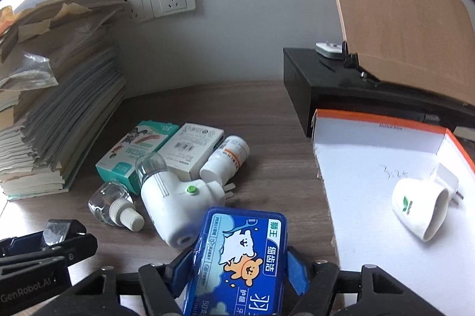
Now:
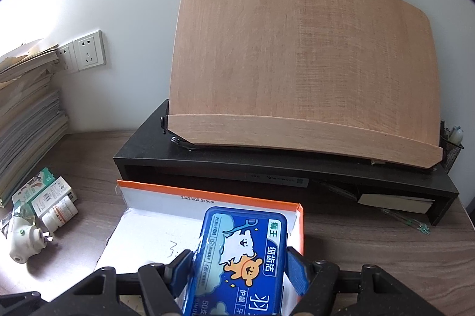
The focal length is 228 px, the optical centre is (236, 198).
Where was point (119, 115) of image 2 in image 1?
[211, 67]
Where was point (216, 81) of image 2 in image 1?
[379, 34]
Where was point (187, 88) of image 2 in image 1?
[359, 34]
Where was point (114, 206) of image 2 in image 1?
[293, 145]
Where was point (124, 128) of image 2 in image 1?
[215, 81]
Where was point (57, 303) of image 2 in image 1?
on the gripper
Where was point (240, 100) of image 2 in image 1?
[397, 52]
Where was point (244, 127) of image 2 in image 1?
[408, 72]
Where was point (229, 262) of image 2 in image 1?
moved
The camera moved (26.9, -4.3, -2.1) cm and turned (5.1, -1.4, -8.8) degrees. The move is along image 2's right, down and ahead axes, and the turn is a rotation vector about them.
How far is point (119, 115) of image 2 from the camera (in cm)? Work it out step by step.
Same point in image 1: (211, 67)
Lens distortion: too large to triangulate
Depth by eye: about 45.4 cm
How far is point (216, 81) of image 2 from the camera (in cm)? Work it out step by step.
Same point in image 1: (379, 34)
Lens distortion: too large to triangulate
Depth by eye: about 24.7 cm
